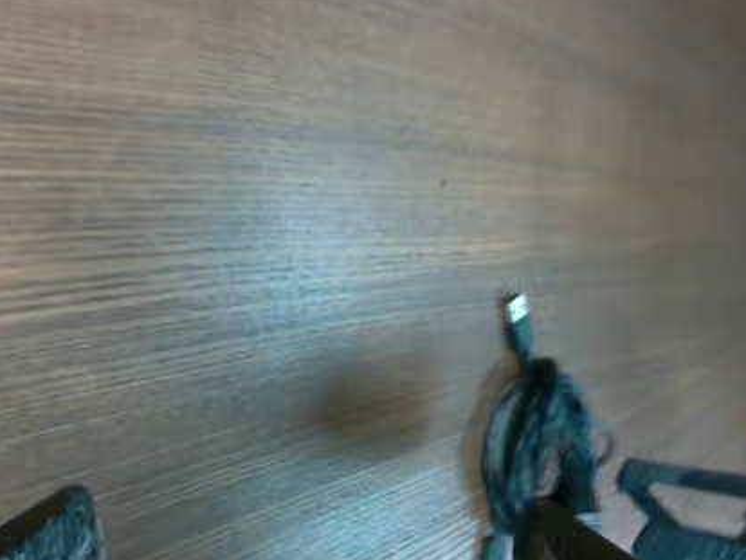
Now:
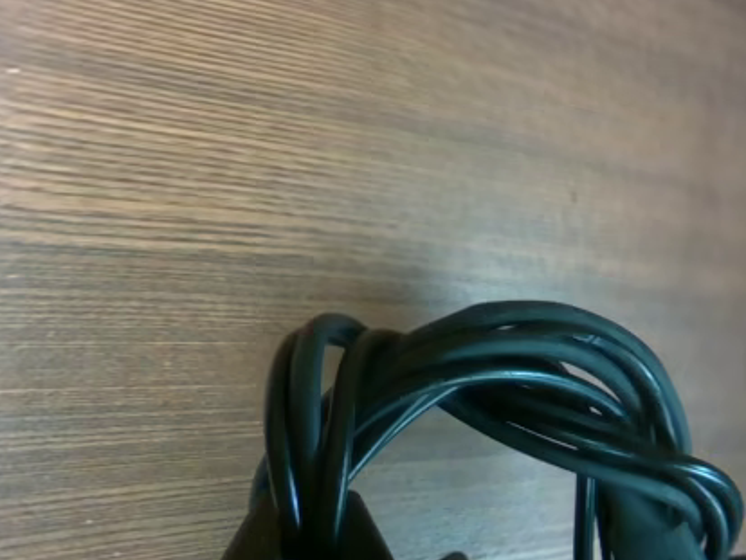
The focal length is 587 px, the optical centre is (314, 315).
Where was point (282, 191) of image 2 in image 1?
[143, 228]
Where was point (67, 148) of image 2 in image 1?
out of view
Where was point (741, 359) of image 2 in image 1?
[584, 312]
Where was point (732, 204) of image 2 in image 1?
[571, 170]
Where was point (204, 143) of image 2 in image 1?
[37, 182]
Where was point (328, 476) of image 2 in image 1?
on the gripper
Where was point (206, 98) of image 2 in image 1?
[30, 124]
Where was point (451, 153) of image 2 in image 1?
[323, 156]
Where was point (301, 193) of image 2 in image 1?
[167, 226]
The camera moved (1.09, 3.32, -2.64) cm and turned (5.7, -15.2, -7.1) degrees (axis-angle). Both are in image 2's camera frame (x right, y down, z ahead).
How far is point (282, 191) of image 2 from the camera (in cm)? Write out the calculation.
Match in image 1: (143, 228)
Lens distortion: small
With the camera's turn undone = (143, 228) rotated by (-5.7, 15.2, 7.1) degrees = (312, 279)
Disparity in y = 279 - 191 = 88 px
Pixels from centre = 279 - 315 = -36 px
Depth = (focal length * move down - pixels from centre * move ahead) / disparity = (587 * 3.32 - (-36) * (-2.64)) / 88 = (1948.84 - 95.04) / 88 = 1853.8 / 88 = 21.1 cm
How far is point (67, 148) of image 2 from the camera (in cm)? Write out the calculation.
Match in image 1: out of view, so can't triangulate
Estimated depth ~ 18.0 cm
